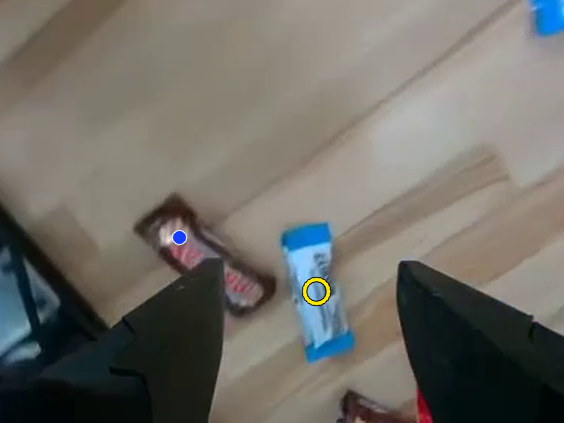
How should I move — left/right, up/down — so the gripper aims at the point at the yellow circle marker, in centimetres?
right 1.9, down 10.6
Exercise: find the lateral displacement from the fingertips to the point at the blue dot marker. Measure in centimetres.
left 6.7
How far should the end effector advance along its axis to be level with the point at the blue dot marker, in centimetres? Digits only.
17.7
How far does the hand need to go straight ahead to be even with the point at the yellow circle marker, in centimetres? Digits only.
17.1
